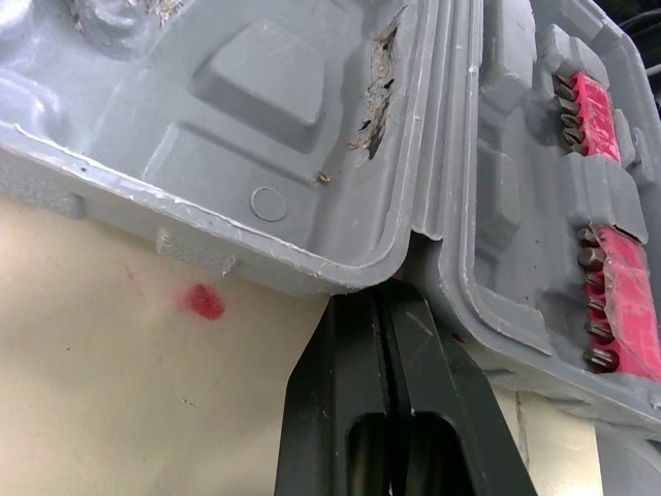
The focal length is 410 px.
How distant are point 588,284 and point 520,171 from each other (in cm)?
4.1

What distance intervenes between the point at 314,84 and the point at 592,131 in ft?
0.365

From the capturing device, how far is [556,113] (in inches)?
6.26

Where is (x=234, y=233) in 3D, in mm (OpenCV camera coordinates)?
(-15, -3, 61)

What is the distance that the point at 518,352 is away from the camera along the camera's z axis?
0.265 ft

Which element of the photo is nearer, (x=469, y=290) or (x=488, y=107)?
(x=469, y=290)

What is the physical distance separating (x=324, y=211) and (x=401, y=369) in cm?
4.1

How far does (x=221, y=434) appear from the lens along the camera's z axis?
7.5 cm

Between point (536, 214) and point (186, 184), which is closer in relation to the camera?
point (186, 184)

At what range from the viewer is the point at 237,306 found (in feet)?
0.260

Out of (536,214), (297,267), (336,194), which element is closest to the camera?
(297,267)

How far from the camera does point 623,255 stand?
0.123 m

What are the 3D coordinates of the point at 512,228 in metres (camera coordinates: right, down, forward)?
(0.050, -0.006, 0.113)

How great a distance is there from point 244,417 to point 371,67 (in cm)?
9.3

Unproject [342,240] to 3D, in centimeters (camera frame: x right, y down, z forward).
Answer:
(0.1, -0.2, 8.1)

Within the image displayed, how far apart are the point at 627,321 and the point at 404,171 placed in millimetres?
83

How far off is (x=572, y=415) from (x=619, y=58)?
0.169 m

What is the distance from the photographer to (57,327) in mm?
71

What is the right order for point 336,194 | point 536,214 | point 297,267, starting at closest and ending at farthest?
point 297,267
point 336,194
point 536,214

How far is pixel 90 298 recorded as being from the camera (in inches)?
2.89

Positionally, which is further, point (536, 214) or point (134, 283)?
point (536, 214)

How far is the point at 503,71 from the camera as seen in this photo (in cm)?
12.7

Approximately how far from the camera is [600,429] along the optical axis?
11.5cm
